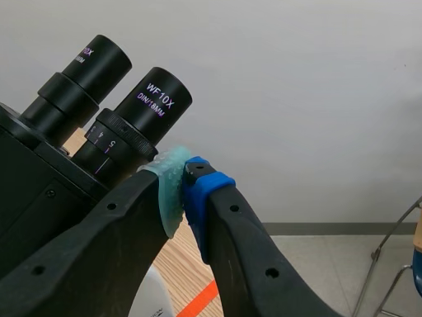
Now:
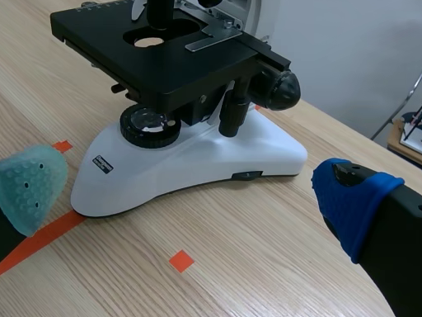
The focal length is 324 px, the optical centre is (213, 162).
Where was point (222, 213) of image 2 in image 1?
out of view
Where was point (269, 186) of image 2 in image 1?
out of view
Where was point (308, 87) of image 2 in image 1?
[318, 171]
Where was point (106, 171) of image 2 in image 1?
out of view
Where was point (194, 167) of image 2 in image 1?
out of view
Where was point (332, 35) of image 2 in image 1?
[335, 120]
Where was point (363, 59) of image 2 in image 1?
[374, 137]
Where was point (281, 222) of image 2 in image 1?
out of view
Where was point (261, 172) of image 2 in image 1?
out of view
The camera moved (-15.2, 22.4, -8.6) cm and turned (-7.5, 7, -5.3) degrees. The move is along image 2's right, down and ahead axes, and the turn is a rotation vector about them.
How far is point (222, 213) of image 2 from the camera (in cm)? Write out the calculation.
Same point in image 1: out of view, so can't triangulate
Depth by eye ≈ 39.1 cm
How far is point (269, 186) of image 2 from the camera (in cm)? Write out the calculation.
Same point in image 1: out of view, so can't triangulate
Depth by eye ≈ 43.7 cm
